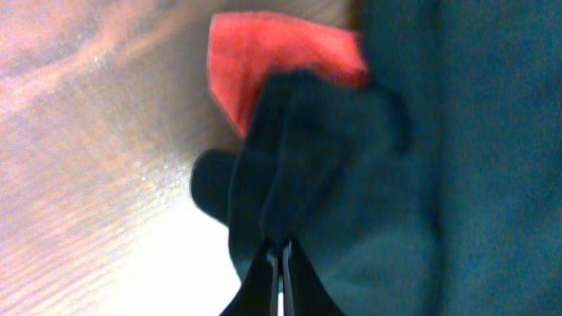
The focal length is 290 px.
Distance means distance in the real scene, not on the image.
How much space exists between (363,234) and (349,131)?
56mm

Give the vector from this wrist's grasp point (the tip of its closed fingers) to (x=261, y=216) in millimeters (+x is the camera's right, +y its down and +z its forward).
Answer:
(-8, -6, 45)

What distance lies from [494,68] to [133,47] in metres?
0.191

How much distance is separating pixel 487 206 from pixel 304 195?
0.107 metres

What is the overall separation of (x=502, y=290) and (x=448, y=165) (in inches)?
3.27

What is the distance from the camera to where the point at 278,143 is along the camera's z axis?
14.4 cm

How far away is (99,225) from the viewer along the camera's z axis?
0.153m

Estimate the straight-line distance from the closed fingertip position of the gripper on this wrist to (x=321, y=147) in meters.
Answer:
0.069

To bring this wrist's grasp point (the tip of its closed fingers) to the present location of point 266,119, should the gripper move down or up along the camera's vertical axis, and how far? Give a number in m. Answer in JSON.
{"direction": "up", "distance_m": 0.054}

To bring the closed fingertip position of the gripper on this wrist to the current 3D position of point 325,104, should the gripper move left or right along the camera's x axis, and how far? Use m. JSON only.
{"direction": "right", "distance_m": 0.025}

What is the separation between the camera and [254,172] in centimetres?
14.3

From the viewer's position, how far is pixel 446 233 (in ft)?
0.529

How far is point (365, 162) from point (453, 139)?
0.052m

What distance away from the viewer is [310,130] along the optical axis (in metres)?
0.146

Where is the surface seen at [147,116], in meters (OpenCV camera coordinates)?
(-0.068, -0.021, 0.149)

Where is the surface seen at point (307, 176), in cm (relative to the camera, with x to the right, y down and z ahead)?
(1.5, 1.0, 14.5)

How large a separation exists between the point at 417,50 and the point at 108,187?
0.180 m

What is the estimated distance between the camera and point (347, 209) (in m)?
0.150

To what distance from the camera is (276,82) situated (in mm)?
148

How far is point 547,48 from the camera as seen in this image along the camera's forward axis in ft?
0.493

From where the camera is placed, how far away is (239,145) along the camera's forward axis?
152mm

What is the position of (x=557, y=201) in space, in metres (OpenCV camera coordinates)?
(0.158, 0.025, 0.160)
